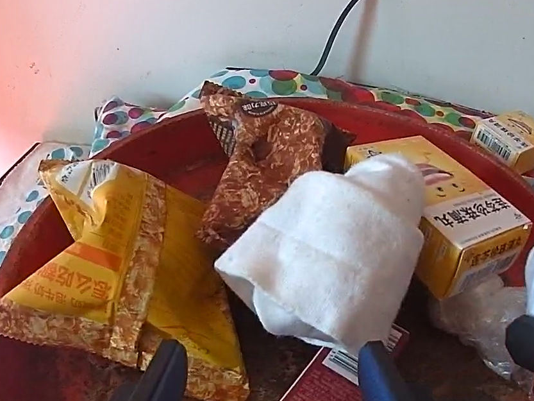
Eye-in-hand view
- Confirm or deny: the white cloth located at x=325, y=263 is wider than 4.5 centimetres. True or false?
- True.
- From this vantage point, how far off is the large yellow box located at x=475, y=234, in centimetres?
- 14.2 centimetres.
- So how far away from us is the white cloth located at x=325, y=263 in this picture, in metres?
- 0.127 metres.
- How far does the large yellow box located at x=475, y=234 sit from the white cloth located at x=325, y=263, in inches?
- 2.6 inches.
